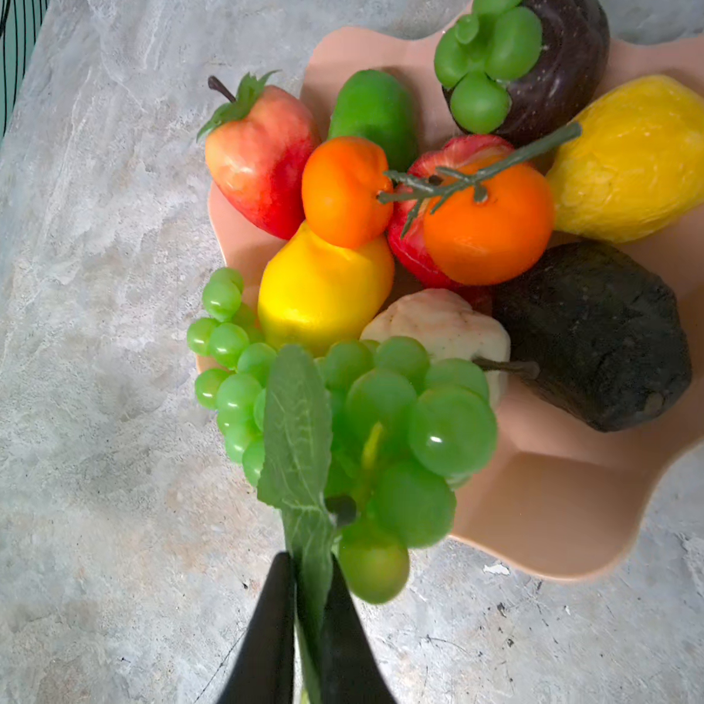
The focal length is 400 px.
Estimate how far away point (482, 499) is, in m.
0.172
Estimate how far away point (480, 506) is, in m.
0.170
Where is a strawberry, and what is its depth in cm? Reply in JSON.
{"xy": [263, 138], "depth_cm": 18.3}
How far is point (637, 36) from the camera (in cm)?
21.6
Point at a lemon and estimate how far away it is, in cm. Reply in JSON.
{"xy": [643, 167], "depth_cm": 13.8}
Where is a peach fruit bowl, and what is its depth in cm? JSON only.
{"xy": [552, 507], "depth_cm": 15.4}
